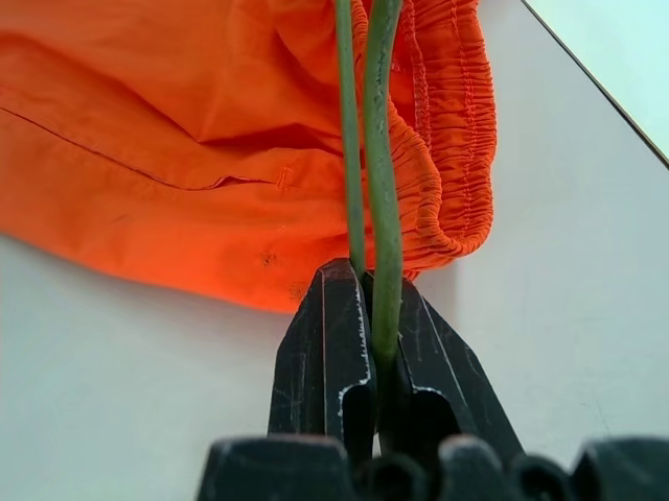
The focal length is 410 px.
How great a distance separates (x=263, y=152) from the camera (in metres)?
0.161

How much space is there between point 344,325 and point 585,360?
0.526ft

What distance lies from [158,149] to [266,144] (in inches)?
1.72

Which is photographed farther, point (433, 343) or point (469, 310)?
point (469, 310)

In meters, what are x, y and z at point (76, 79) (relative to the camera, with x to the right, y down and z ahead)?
(-0.106, -0.072, 0.172)

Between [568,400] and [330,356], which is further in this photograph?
[568,400]

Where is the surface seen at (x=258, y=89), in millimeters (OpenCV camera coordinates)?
(-28, -65, 167)

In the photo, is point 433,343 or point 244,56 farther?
point 244,56

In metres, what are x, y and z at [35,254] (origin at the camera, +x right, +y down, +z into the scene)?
(-0.115, 0.002, 0.161)

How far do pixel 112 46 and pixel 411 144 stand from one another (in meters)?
0.145

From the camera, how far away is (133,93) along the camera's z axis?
0.172m

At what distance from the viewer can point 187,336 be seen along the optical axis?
15.3 cm

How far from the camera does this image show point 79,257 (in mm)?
159

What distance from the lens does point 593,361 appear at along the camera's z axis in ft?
0.584

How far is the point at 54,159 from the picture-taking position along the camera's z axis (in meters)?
0.168

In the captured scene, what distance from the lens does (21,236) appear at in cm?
16.2

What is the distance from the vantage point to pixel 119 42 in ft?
0.589

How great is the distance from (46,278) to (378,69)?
0.498 ft

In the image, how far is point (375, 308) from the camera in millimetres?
68

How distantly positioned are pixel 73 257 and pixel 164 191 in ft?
0.144

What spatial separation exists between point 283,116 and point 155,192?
58 mm
